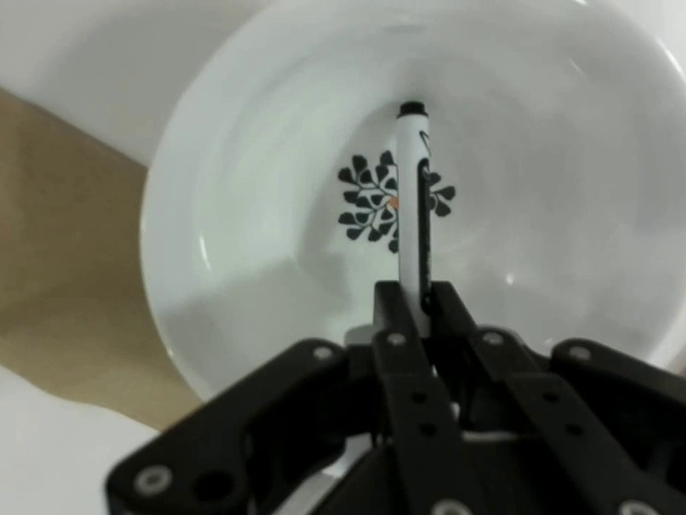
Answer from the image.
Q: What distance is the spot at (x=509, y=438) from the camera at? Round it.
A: 10 centimetres
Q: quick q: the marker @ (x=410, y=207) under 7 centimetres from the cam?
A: No
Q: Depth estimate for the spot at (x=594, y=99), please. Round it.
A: 15 centimetres
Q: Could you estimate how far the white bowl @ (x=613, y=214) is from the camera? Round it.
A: 16 centimetres
